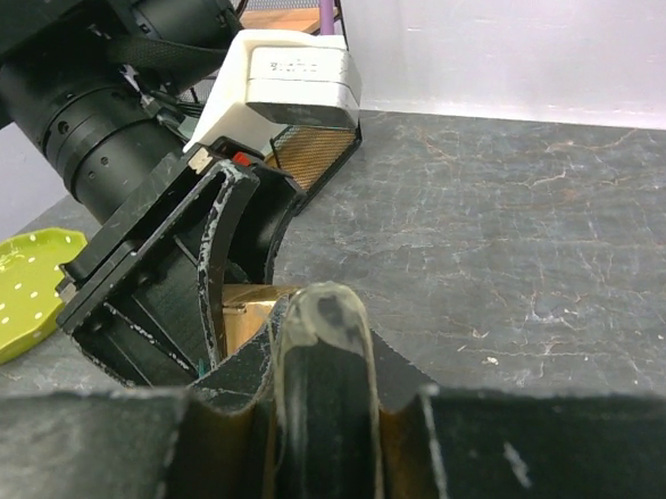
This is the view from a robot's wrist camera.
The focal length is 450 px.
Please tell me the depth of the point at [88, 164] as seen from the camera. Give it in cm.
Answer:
Roughly 19.5 centimetres
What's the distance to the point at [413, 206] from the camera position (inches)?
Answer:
Roughly 18.5 inches
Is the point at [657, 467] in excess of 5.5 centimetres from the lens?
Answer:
No
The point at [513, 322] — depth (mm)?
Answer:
Roughly 346 millimetres
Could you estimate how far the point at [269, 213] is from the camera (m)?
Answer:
Roughly 0.233 metres
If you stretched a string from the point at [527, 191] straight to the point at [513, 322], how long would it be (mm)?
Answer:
Roughly 169 millimetres
